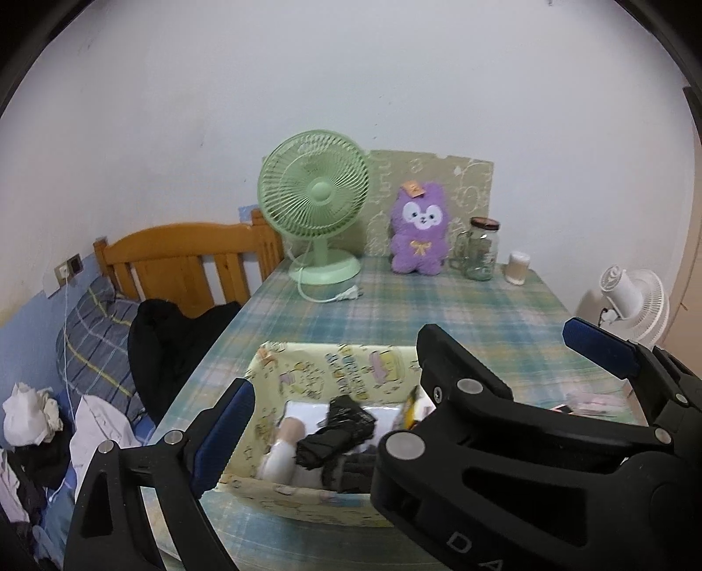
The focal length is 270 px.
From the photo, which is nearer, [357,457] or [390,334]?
[357,457]

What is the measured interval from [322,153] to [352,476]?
1.560ft

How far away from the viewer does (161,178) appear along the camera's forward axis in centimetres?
63.6

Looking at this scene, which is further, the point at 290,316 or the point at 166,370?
the point at 166,370

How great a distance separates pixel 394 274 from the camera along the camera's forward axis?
622 mm

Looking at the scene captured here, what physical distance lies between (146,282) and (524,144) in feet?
4.429

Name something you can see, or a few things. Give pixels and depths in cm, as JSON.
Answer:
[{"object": "yellow cartoon-print fabric box", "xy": [334, 369], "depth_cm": 27.2}, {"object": "beige roll", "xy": [285, 444], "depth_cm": 24.2}]

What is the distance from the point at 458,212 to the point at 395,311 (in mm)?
344

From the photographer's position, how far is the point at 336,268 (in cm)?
61.1

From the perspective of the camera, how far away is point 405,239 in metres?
0.591

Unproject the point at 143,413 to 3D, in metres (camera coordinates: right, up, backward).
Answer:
(-0.625, -0.315, -0.574)

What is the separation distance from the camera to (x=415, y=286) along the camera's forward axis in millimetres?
569

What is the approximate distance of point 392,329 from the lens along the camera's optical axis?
0.448 m

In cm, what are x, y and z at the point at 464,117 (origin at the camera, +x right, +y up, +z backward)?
(26.7, 45.8, -49.3)

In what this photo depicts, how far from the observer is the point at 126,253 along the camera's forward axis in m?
0.778

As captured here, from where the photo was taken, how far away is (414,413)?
0.699 ft

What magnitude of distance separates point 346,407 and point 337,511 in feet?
0.400

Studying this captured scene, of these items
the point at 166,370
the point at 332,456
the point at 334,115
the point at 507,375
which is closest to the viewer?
the point at 332,456
